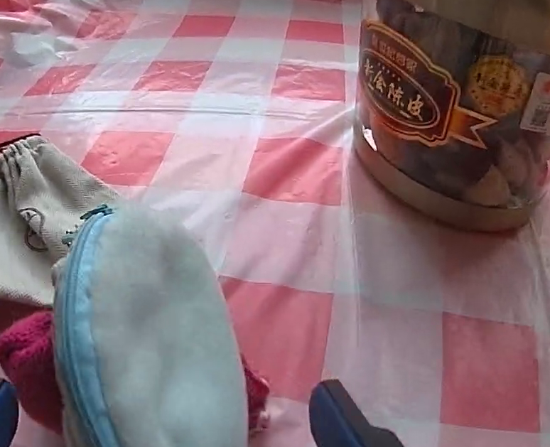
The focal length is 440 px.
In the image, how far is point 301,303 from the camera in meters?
0.20

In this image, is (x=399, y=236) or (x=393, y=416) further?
(x=399, y=236)

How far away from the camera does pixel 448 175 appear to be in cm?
21.3

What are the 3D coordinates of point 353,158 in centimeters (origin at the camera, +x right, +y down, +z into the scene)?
(5.0, -4.1, 27.0)

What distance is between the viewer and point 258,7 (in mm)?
448

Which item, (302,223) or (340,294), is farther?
(302,223)

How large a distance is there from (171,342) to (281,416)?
73 millimetres

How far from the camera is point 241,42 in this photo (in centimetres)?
38.9

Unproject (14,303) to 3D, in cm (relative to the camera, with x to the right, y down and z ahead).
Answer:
(-13.3, 4.1, 19.5)

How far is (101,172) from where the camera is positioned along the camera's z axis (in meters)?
0.26

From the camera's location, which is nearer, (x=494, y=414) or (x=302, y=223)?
(x=494, y=414)

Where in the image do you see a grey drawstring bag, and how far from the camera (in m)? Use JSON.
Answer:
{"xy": [23, 230], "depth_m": 0.217}

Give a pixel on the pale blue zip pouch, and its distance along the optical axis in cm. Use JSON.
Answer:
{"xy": [158, 379], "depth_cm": 10.7}

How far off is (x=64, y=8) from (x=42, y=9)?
2.5 cm

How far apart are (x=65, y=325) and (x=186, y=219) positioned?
14.2 cm

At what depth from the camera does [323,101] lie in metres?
0.32

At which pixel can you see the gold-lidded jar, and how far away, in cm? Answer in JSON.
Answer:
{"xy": [478, 67], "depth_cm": 16.7}

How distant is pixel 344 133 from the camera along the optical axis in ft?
0.94

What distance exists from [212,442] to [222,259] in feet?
0.38

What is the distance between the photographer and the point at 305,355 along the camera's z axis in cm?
18.3
